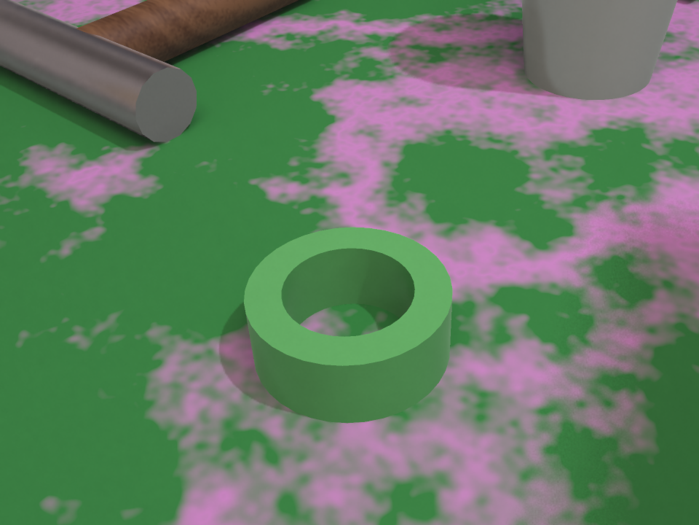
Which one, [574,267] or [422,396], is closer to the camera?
[422,396]

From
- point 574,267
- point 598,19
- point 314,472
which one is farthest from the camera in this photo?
point 598,19

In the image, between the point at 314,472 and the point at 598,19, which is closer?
the point at 314,472

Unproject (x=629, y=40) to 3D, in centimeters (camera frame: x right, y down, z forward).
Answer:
(9.7, -7.7, 28.1)

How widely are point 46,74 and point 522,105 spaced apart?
17.8 centimetres

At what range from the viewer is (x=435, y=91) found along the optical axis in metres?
0.31

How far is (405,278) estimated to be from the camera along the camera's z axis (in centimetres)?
20.1

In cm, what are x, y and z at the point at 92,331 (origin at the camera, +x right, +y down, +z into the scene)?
(-6.8, 1.8, 21.4)

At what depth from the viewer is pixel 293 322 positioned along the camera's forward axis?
18.5 centimetres

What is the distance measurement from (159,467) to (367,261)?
71 mm

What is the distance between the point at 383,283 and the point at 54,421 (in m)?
0.09

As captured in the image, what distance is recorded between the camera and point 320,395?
0.18 meters

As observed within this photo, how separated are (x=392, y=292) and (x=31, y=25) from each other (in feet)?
0.64

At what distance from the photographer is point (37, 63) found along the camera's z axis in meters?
0.30

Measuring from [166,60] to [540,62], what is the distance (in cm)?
15.0

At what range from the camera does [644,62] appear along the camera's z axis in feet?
0.96

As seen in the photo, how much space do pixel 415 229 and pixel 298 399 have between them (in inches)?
3.02

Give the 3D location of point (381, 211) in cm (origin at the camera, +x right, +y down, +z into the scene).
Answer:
(1.0, -1.6, 25.0)

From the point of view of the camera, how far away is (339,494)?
0.563 feet

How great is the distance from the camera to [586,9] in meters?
0.27

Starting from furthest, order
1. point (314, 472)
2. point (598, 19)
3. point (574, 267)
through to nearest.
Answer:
1. point (598, 19)
2. point (574, 267)
3. point (314, 472)

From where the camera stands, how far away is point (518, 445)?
0.587 ft

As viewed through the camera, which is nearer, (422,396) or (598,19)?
(422,396)
